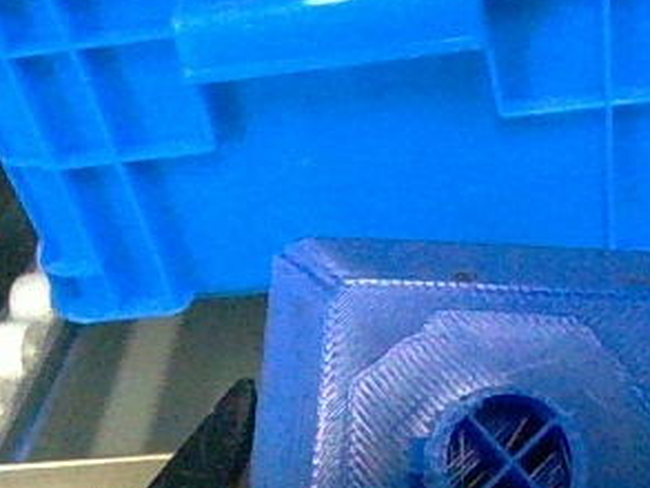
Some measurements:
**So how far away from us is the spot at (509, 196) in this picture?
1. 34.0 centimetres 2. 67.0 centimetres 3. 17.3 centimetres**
1

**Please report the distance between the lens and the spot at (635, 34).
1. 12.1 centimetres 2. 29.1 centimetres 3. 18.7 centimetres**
2

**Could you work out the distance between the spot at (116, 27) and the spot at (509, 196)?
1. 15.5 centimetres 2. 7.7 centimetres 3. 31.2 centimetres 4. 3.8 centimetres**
1

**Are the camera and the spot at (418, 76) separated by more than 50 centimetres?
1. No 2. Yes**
1

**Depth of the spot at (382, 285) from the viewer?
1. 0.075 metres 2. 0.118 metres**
1

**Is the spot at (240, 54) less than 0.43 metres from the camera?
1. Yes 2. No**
1

